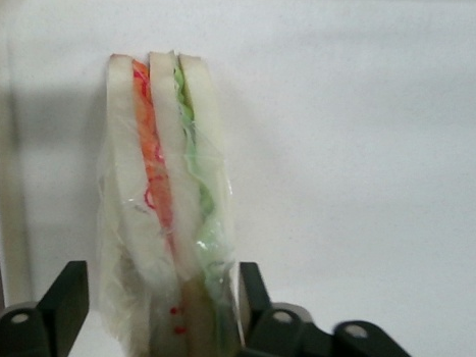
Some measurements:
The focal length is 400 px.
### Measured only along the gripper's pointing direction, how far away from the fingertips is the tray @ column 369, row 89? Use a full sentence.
The tray lies ahead of the gripper tips, along the gripper axis, by 6.7 cm.

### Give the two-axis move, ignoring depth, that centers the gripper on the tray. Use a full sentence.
Lining up the fingers on the tray means moving them 10.9 cm right and 7.6 cm up.

